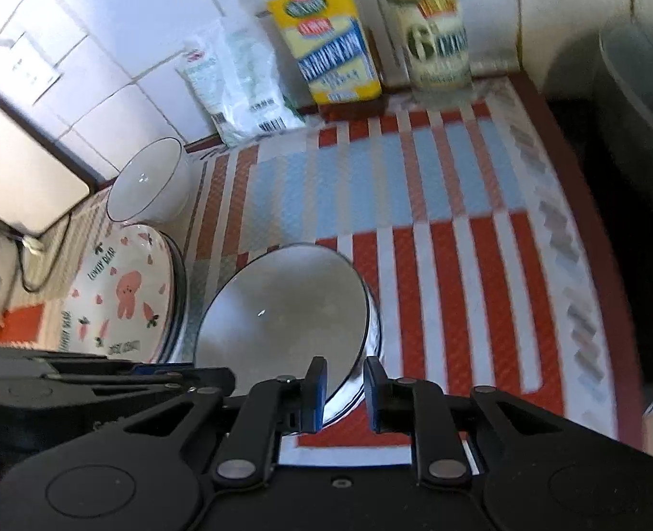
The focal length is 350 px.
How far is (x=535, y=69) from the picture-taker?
32.5cm

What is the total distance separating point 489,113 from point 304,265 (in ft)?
0.85

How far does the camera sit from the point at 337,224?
0.31 meters

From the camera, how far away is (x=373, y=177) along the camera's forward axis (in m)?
0.32

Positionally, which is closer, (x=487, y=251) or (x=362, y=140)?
(x=487, y=251)

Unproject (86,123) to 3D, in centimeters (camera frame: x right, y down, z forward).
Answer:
(-35.3, -21.4, 40.8)

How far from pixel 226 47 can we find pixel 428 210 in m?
0.27

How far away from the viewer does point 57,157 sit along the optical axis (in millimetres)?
433

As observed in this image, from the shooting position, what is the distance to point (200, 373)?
0.577 ft

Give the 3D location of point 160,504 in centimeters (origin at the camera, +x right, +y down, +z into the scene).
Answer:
(-2.7, 3.7, 4.2)

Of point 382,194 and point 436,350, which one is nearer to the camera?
point 436,350

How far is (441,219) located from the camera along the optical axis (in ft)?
0.92

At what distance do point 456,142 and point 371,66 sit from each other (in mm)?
108

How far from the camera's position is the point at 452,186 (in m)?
0.29

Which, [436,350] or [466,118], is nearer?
[436,350]

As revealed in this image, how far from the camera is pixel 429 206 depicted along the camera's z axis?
0.949 feet

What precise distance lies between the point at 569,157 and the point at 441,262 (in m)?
0.17

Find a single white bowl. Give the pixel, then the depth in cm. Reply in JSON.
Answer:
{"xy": [147, 178], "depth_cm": 39.6}
